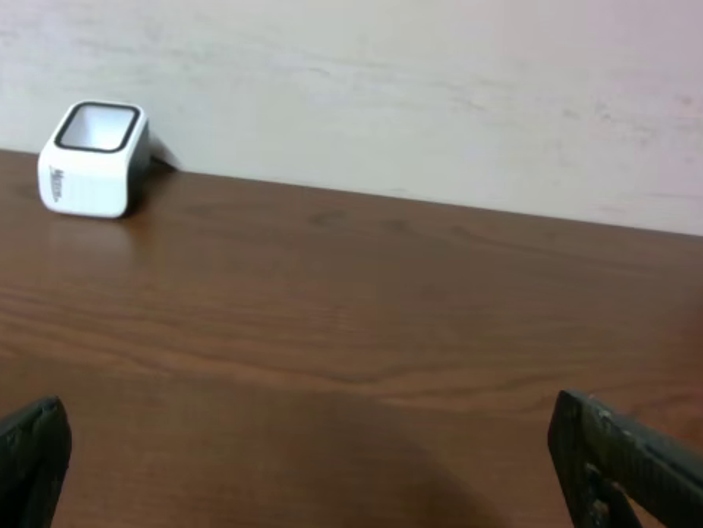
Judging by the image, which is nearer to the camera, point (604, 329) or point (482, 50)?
point (604, 329)

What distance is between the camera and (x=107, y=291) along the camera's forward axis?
1.211 feet

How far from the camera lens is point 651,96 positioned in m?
0.56

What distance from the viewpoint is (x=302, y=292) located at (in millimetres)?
412

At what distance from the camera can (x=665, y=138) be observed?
0.59 meters

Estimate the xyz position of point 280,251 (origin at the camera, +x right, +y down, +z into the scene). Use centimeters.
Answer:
(-7.1, -1.2, 46.7)

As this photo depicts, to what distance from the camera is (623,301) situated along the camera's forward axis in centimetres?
48.9

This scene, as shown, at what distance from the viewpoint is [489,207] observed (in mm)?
633

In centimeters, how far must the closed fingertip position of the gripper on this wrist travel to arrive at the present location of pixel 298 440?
20.4

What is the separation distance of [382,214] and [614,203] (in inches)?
11.79

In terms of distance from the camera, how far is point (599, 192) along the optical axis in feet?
2.05

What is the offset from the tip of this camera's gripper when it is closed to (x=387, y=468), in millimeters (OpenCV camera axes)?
(30, 85, 186)

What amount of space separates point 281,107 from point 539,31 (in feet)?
0.95

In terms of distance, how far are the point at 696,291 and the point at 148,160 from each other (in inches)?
24.21

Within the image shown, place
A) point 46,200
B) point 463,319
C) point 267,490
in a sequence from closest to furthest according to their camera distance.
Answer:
point 267,490, point 463,319, point 46,200

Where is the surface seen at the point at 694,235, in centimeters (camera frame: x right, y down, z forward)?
(44.3, -3.7, 66.2)

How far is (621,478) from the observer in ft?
0.26

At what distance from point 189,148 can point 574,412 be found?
1.877 ft

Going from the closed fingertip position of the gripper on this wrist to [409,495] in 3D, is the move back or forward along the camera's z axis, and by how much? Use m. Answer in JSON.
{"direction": "forward", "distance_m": 0.174}

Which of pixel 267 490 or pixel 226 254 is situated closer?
pixel 267 490

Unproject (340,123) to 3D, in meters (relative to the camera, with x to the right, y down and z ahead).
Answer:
(-0.014, -0.168, 0.571)

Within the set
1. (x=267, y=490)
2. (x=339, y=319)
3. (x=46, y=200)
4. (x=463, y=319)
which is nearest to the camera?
(x=267, y=490)

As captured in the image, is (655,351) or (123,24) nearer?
(655,351)

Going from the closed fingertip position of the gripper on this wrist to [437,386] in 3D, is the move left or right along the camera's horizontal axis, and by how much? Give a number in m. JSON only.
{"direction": "right", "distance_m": 0.070}

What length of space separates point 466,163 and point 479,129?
43 mm

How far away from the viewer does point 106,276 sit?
0.39m

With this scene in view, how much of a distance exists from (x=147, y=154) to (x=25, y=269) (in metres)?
0.21
